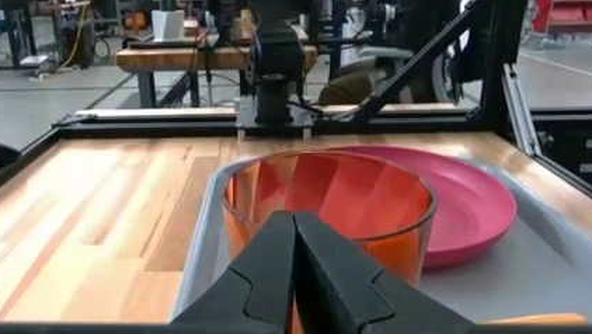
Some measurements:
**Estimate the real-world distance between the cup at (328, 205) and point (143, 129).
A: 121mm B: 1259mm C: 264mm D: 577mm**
D: 577mm

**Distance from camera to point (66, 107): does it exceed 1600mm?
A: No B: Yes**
B: Yes

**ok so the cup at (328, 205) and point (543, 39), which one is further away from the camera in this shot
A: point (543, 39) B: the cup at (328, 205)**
A: point (543, 39)

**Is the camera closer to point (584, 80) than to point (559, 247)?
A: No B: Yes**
A: No

